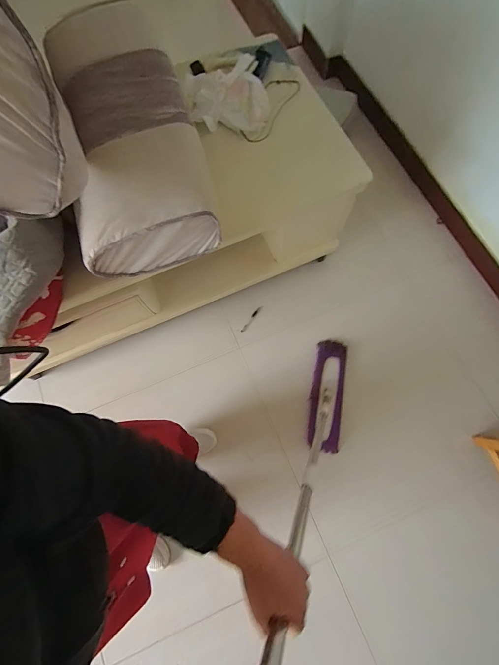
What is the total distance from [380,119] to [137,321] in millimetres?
1509

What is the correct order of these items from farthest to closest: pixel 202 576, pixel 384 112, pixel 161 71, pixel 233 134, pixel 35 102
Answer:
pixel 384 112 → pixel 202 576 → pixel 233 134 → pixel 161 71 → pixel 35 102

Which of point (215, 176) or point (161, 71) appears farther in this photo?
point (215, 176)

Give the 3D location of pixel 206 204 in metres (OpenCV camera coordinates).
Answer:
(-0.096, -0.285, 0.674)

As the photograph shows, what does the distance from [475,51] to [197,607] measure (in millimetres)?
2862

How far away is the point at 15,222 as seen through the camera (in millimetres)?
646

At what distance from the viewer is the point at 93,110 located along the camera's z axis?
72.9cm

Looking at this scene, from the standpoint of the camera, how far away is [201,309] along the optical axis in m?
1.251

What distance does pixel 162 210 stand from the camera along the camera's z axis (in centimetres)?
66.3

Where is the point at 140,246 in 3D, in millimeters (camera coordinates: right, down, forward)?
(-254, -200, 705)

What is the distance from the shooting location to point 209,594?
3.448 ft

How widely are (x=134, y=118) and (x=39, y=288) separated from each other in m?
0.461

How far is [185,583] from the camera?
1.070 meters

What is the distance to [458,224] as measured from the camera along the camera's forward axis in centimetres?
142.5

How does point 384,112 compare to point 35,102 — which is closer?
point 35,102

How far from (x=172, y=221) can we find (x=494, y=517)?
4.760 ft

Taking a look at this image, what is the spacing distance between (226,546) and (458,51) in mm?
2492

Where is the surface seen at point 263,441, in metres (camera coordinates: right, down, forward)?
(0.055, 0.430, 1.187)

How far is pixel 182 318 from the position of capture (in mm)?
1243

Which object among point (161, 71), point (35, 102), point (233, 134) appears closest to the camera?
point (35, 102)

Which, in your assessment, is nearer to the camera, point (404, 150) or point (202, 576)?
point (202, 576)

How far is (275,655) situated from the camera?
0.320 meters

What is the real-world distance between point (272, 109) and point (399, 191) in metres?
0.914
